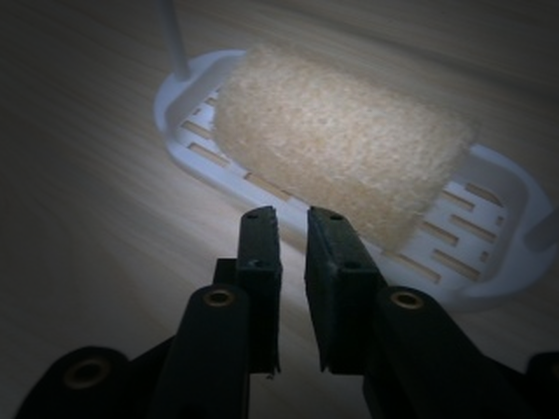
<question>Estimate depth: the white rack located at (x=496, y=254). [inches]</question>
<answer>5.5</answer>
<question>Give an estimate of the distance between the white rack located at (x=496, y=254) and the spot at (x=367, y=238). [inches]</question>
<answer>2.0</answer>
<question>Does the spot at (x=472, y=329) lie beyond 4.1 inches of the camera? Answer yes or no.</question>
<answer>Yes.</answer>
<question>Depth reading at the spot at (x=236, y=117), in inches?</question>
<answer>5.1</answer>
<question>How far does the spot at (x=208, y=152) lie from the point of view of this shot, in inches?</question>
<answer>6.7</answer>
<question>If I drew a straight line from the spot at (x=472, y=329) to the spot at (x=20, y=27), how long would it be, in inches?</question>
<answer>11.3</answer>
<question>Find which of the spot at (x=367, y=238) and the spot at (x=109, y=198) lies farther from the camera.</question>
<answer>spot at (x=109, y=198)</answer>
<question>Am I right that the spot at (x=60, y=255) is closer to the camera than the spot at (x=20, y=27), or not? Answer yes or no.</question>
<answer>Yes.</answer>
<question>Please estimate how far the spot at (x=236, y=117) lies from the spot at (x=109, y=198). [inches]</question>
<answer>2.8</answer>
